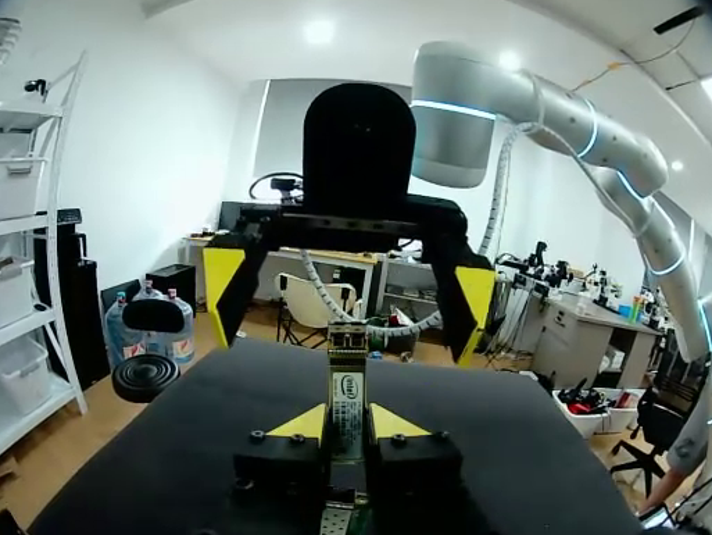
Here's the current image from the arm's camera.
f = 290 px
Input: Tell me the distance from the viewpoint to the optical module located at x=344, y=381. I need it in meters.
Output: Approximately 0.10 m.
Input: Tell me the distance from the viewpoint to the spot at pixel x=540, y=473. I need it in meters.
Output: Approximately 0.26 m.
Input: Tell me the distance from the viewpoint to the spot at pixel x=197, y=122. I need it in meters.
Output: Approximately 2.32 m.
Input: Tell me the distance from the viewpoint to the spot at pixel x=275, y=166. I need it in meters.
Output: Approximately 3.01 m.
